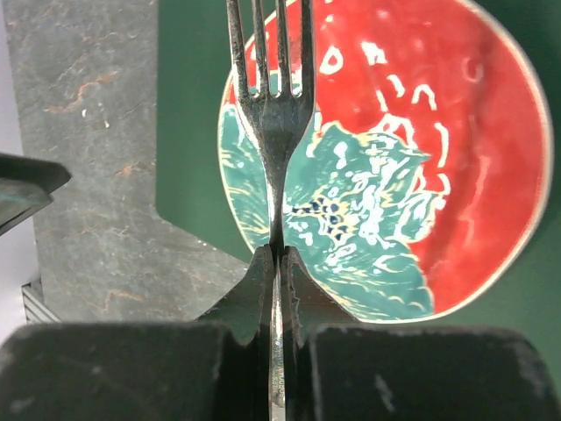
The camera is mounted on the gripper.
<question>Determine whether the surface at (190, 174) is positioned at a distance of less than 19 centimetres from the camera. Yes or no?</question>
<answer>no</answer>
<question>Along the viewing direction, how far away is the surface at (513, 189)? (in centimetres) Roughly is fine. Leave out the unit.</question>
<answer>19</answer>
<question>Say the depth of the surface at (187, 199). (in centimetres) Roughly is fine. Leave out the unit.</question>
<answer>38</answer>
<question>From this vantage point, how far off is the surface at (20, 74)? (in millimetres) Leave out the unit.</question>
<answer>525</answer>
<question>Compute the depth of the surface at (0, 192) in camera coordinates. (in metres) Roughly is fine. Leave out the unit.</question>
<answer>0.22</answer>
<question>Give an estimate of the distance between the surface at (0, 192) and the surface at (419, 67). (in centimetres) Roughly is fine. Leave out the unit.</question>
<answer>25</answer>
